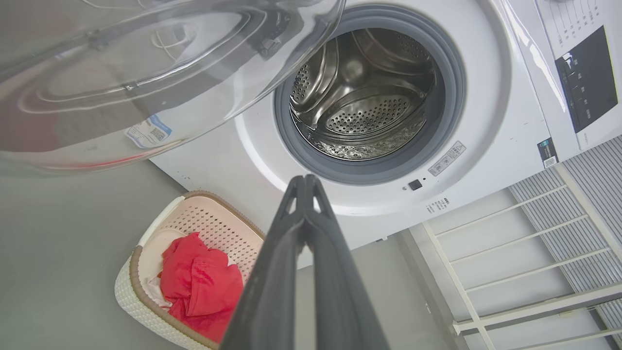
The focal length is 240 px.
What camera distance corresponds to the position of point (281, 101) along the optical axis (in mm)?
465

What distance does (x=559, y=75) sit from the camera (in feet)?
1.219

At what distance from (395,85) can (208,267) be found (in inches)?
26.55

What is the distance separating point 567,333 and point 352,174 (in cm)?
170.8

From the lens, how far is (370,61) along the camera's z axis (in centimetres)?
71.6

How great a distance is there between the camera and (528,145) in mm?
429

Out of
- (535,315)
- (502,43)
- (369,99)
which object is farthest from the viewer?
(535,315)

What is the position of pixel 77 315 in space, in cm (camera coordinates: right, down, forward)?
(-37.9, 24.1, 36.5)

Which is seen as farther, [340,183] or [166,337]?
[340,183]

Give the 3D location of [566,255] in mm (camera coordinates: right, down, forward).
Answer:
(1417, 485, 1237)

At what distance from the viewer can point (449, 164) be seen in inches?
19.10

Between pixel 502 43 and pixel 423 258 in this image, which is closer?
pixel 502 43

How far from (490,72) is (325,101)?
500 mm

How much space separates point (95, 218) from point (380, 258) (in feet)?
4.380

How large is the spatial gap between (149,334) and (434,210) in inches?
24.53

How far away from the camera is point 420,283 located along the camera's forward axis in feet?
5.471

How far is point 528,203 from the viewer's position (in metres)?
1.420

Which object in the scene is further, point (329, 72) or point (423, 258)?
point (423, 258)

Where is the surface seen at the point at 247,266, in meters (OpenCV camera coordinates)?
(-0.157, 0.249, 0.601)

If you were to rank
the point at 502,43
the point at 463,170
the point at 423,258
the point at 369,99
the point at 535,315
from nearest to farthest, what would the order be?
1. the point at 502,43
2. the point at 463,170
3. the point at 369,99
4. the point at 535,315
5. the point at 423,258

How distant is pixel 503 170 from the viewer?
1.508ft

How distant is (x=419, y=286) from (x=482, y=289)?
378mm

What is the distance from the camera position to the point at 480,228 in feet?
5.207
